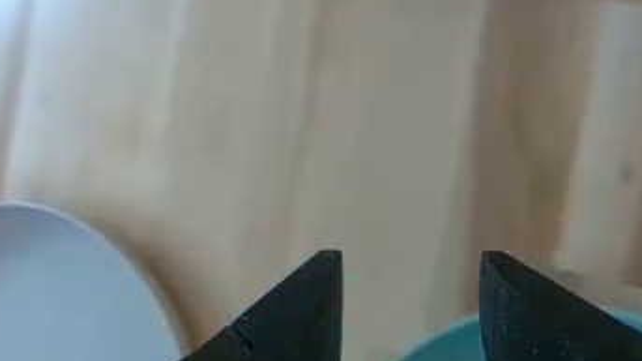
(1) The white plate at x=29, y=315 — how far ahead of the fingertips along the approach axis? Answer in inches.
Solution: 6.3 in.
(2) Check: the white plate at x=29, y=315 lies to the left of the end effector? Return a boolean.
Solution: True
